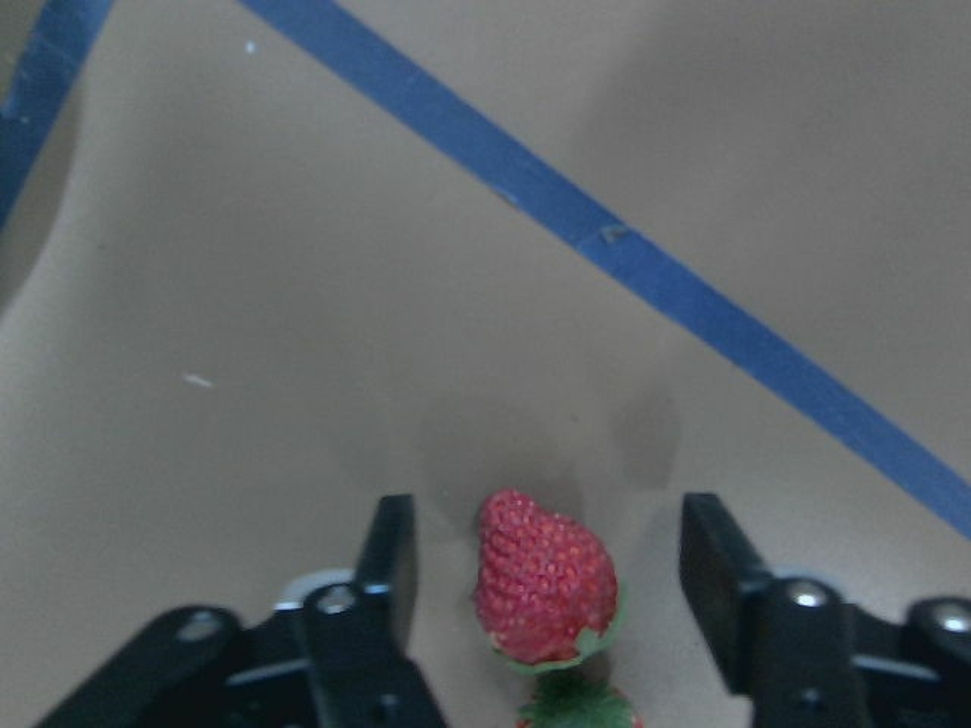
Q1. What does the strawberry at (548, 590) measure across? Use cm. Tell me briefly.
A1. Best guess: 2.9cm.

